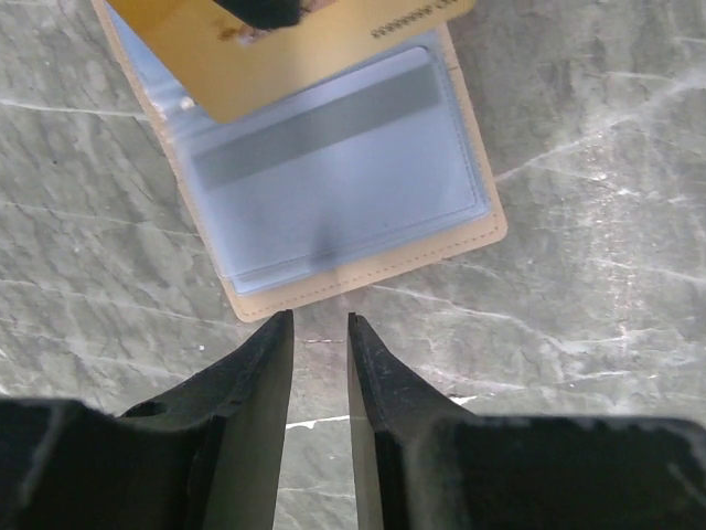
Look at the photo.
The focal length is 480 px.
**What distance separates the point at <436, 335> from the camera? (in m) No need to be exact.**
Roughly 0.18 meters.

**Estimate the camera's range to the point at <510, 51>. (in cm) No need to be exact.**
Roughly 15 centimeters.

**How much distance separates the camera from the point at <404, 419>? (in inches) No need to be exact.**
Roughly 3 inches.

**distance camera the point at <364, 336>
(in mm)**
Roughly 119 millimeters.

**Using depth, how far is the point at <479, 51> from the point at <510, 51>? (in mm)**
Roughly 9 millimeters.

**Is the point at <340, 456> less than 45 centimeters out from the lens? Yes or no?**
Yes.

